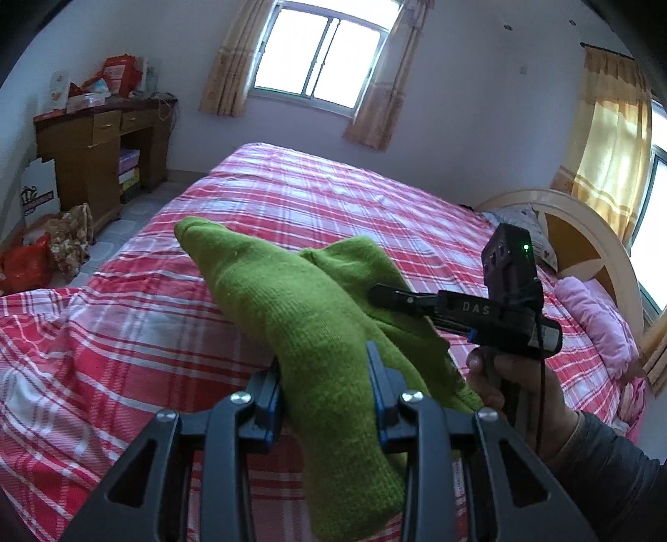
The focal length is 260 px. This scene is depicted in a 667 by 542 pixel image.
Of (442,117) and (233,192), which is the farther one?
(442,117)

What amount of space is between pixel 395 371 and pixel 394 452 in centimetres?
3.4

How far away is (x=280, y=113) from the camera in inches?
68.48

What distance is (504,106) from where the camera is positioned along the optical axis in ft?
4.98

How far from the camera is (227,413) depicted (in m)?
0.07

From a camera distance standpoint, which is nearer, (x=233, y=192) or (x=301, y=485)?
(x=301, y=485)

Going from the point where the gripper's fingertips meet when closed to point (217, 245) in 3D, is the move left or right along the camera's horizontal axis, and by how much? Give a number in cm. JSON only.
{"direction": "left", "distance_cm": 7.4}

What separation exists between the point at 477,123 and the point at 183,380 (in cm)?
286.4

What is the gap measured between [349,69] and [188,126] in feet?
4.81

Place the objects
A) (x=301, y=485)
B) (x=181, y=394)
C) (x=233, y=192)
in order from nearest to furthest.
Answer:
(x=301, y=485)
(x=181, y=394)
(x=233, y=192)

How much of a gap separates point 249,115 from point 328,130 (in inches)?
26.59

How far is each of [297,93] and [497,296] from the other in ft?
7.39

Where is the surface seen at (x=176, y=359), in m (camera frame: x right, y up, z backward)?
(-0.135, -0.068, -0.197)

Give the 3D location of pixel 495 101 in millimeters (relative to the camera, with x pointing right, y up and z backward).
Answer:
(1681, 1813, -1619)

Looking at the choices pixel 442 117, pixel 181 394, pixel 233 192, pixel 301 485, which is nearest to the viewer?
pixel 301 485

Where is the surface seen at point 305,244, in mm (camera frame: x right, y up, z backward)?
(-34, 70, -438)

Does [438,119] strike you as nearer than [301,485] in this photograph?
No

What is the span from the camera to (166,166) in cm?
180.9

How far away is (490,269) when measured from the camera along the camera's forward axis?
0.20 m

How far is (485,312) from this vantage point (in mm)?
157

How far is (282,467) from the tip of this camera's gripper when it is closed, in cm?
11.8

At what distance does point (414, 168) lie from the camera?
2.12 m

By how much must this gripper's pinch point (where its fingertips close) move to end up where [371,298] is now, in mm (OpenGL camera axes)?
(41, 23, -95)

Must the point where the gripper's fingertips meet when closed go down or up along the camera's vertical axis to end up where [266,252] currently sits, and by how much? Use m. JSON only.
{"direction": "up", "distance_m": 0.054}

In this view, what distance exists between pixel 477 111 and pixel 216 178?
2.55 m

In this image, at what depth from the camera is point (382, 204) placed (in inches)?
32.30

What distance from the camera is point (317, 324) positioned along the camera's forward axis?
10.0 cm
